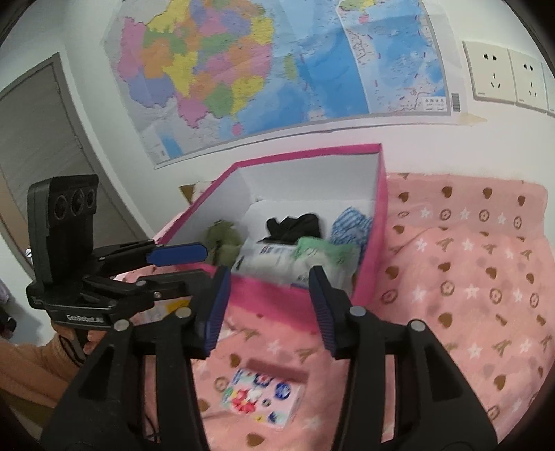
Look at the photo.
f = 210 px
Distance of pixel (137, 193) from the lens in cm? 112.1
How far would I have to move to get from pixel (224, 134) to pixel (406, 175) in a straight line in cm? 38.4
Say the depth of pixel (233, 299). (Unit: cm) 25.9
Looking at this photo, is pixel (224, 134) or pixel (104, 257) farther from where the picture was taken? pixel (224, 134)
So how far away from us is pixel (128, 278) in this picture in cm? 43.6
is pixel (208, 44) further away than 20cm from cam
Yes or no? yes
